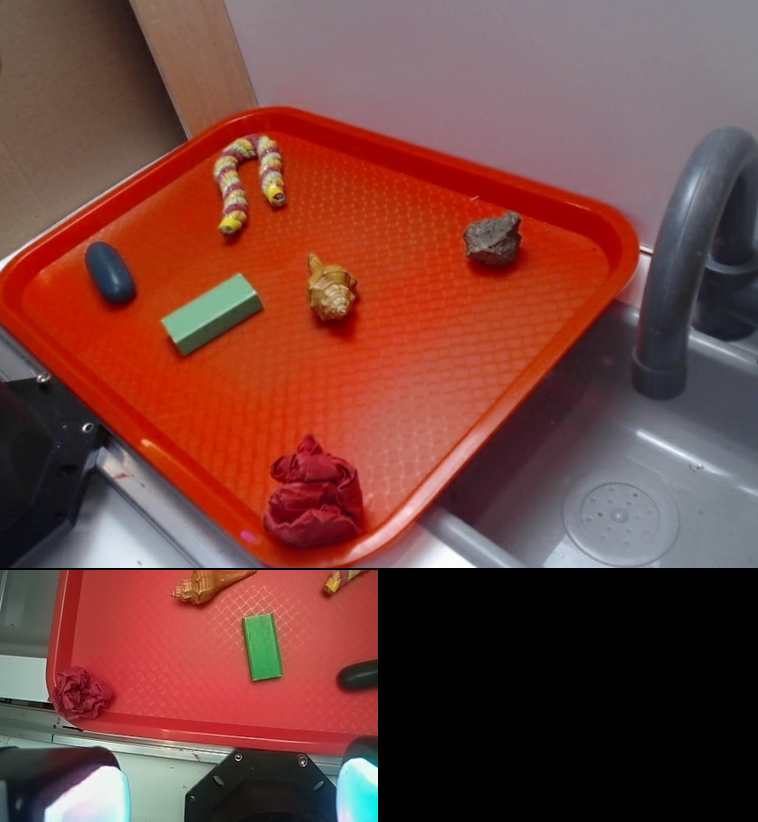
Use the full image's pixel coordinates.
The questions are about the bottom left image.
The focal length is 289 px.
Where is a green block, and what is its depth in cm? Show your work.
Location: (262, 647)
Edges: (257, 614), (267, 679)
Size in pixels = √((267 − 257)² + (679 − 614)²) = 66 px
Real size ≈ 6.2 cm
Depth = focal length × real size ÷ size in pixels = 289 × 6.2 ÷ 66 = 27.1 cm
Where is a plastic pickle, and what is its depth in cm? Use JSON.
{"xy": [375, 673], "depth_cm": 26.5}
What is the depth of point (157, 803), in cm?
28.1
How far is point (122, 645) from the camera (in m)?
0.291
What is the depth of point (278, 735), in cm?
27.2
